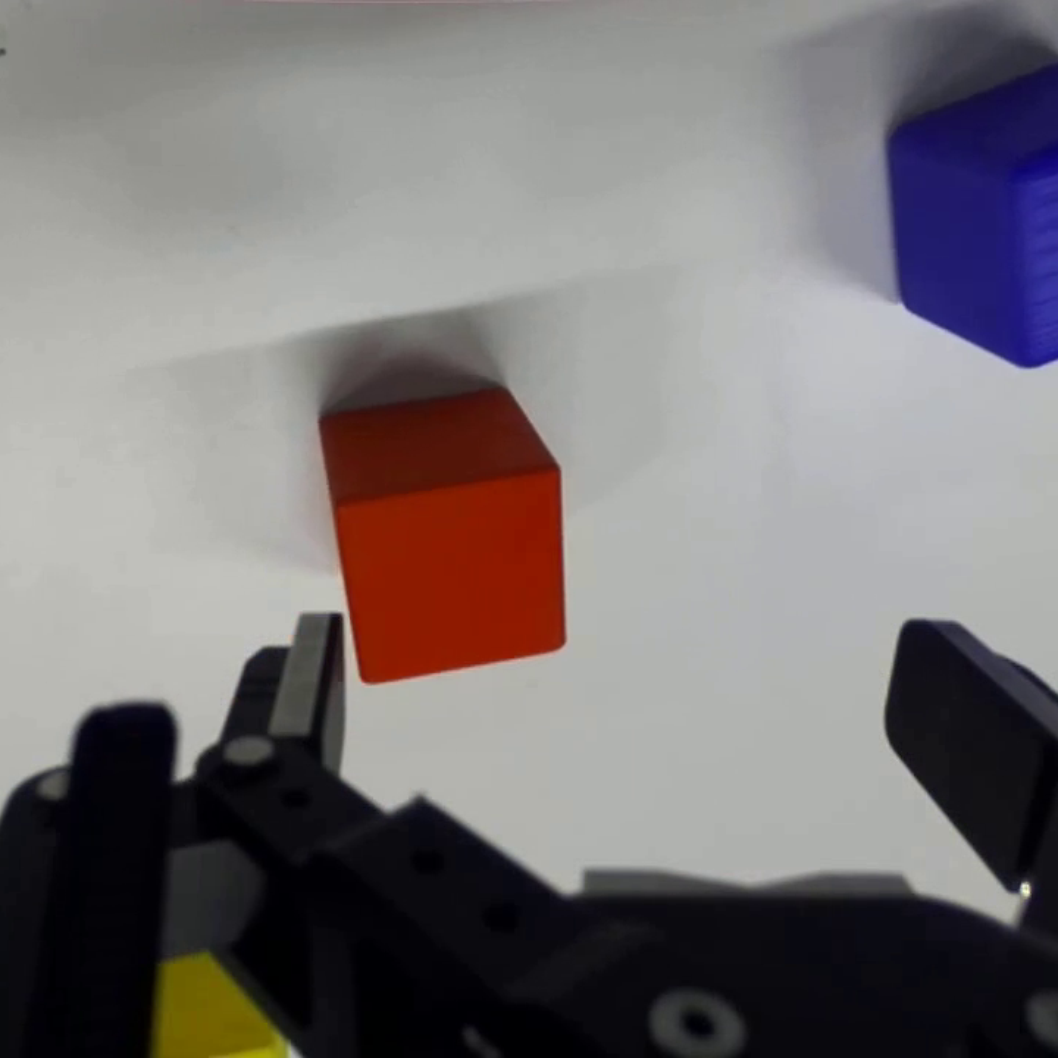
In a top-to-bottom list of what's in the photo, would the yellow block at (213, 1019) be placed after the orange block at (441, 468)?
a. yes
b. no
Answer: a
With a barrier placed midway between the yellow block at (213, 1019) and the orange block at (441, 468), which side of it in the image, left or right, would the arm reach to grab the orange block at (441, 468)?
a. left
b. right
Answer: b
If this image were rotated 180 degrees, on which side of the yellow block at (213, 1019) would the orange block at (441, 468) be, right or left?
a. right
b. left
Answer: b
